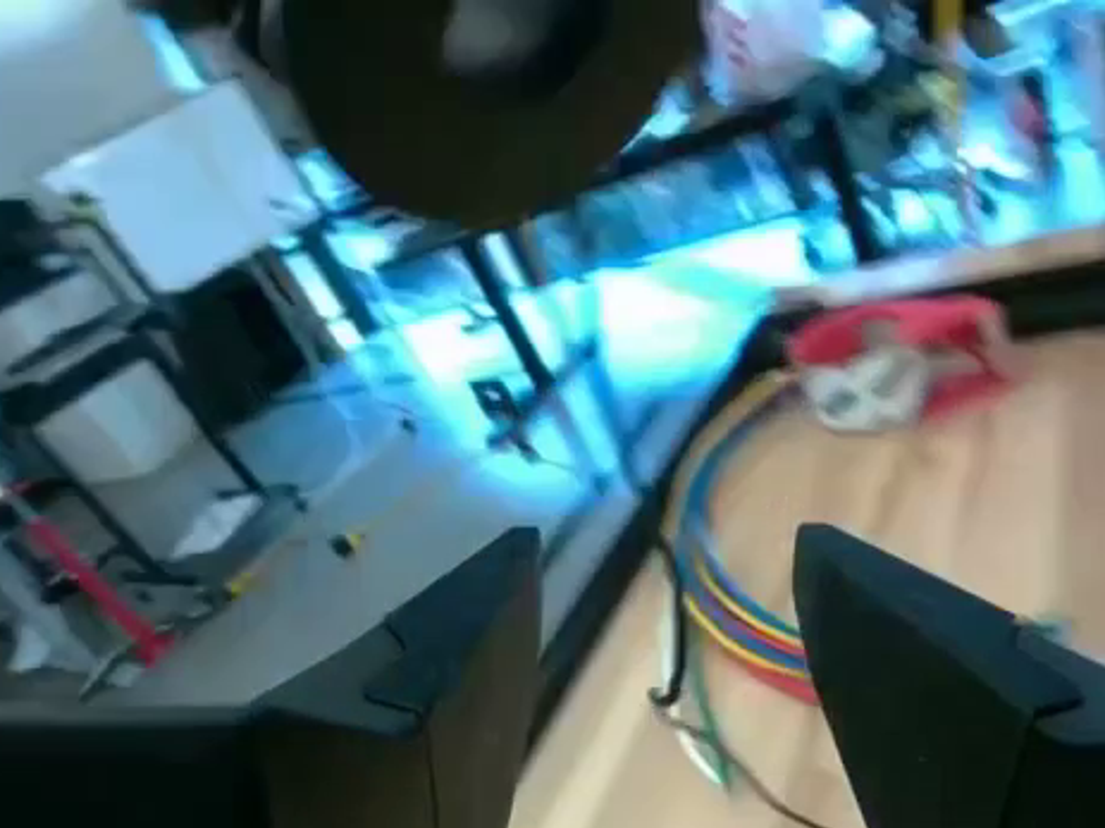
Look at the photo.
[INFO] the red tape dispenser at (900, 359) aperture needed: 8 cm
